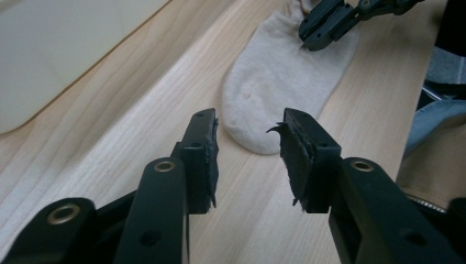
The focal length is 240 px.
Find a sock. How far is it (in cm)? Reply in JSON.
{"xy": [281, 76], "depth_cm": 20.7}
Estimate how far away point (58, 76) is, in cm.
15.0
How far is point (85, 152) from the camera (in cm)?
15.4
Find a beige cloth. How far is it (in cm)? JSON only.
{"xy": [431, 179], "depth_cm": 21.5}
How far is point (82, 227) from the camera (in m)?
0.05
